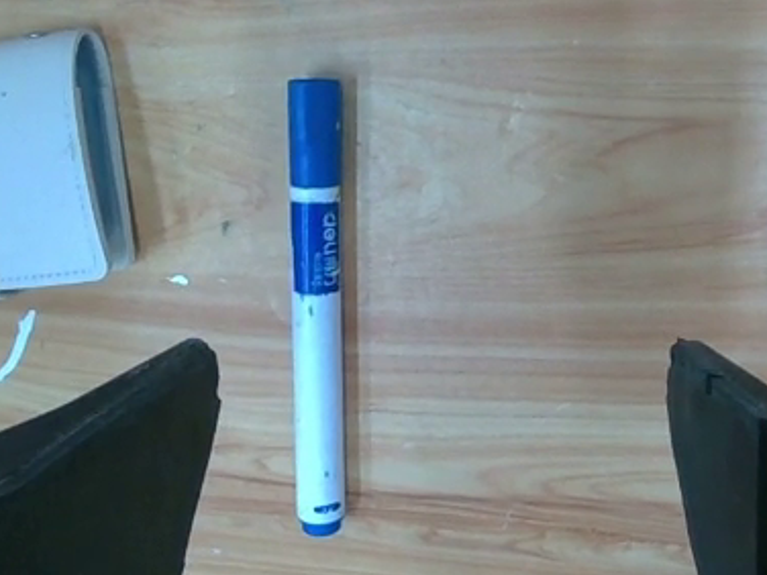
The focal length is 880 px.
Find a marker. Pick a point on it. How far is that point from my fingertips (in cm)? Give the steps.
Where the fingertips would meet: pixel (440, 363), depth ≈ 14.9 cm
Marker: pixel (313, 94), depth ≈ 24.9 cm
Forward = object depth - fingertip depth = 24.9 - 14.9 = 10.0 cm
Right of the fingertips ≈ -4.0 cm
Down from the fingertips ≈ -6.3 cm
Distance = √(forward² + right² + down²) = √(10.0² + (-4.0)² + (-6.3)²) = 12.5 cm
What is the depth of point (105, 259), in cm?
26.4
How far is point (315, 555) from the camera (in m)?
0.297
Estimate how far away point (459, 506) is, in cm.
28.1
